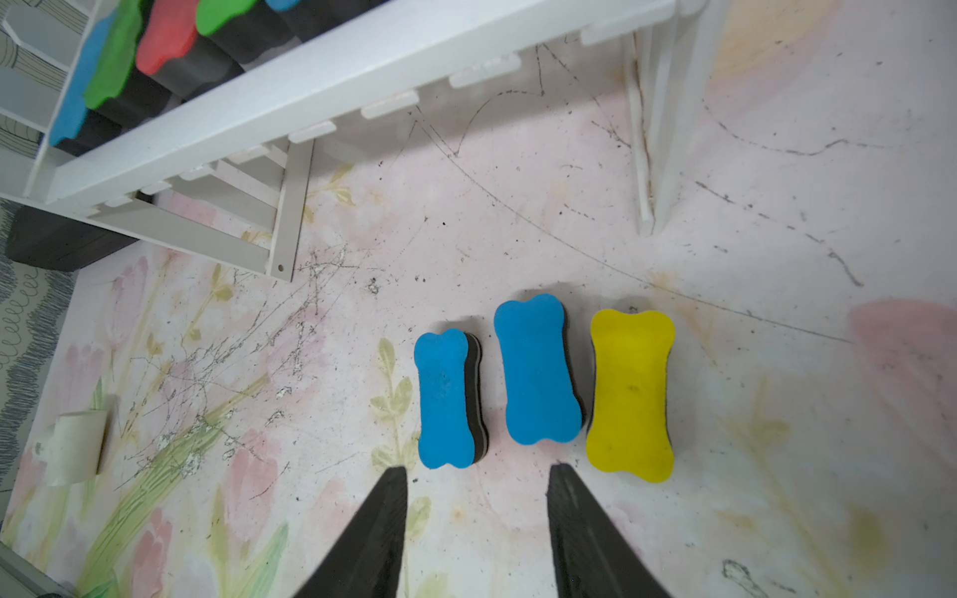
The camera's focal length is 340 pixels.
Estimate the straight-line distance from the gripper tips to the yellow eraser at x=629, y=445. Answer in cm. Digits only. -> 9.0
How far left/right must the TCP travel to sit in line with the blue eraser at x=543, y=412 (cm)? Digits only. Positive means right. -> +3.4
Is the gripper going to be short of the blue eraser at x=543, y=412 even after moving 5 cm in the direction it points? (yes/no) -> yes
